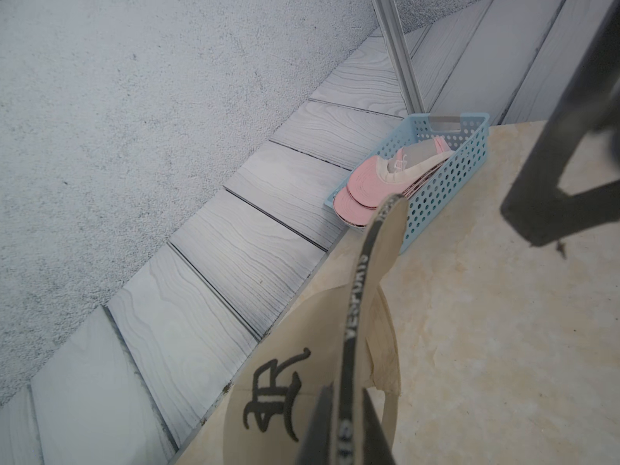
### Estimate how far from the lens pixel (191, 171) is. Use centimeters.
45.5cm.

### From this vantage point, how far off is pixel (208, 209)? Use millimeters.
476mm.

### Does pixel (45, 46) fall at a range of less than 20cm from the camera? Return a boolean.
False

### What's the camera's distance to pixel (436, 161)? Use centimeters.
43.2cm.

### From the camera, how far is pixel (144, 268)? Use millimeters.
434mm.

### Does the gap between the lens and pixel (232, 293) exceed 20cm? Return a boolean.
True

